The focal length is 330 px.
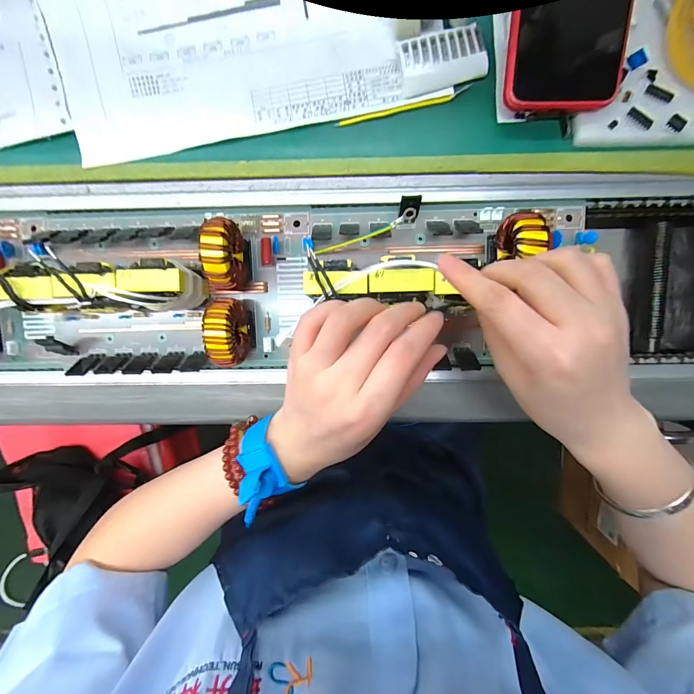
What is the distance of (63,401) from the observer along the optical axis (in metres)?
0.29

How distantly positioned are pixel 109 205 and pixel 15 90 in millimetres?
101

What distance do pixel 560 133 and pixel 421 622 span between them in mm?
352

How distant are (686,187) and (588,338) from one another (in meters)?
0.23

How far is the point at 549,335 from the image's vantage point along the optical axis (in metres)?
0.15

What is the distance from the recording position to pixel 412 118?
25.7 cm

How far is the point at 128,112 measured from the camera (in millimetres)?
257

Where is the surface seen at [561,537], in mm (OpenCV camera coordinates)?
(391, 346, 601)

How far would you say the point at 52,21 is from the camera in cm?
24.8

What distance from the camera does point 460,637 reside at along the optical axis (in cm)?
20.2

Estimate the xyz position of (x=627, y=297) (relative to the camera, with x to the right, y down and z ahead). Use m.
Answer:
(0.316, -0.056, 0.372)

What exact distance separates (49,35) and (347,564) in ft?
1.40

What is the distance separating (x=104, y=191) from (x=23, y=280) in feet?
0.30

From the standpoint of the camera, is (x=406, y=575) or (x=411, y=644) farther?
(x=406, y=575)

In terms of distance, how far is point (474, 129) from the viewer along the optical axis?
0.842ft

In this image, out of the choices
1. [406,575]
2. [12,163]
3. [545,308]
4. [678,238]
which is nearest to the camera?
[545,308]

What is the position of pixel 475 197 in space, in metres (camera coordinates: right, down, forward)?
(0.104, -0.121, 0.268)

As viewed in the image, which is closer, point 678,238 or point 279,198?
point 279,198

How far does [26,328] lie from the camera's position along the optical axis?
293mm

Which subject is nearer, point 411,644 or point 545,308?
point 545,308

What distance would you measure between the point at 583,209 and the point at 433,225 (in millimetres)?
121

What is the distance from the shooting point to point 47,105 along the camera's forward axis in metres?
0.25

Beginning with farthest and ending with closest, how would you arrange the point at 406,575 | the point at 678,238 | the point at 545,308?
the point at 678,238 → the point at 406,575 → the point at 545,308
